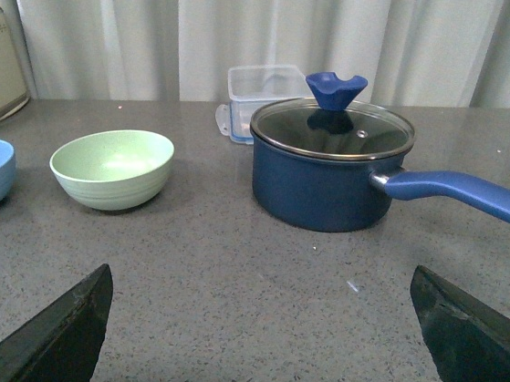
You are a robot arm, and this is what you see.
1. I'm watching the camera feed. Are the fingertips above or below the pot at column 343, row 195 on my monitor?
below
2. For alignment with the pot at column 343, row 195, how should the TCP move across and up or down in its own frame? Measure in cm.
right: 10.3; down: 10.4
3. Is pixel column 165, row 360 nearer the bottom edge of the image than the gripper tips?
yes
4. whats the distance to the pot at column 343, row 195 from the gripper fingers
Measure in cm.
26.5
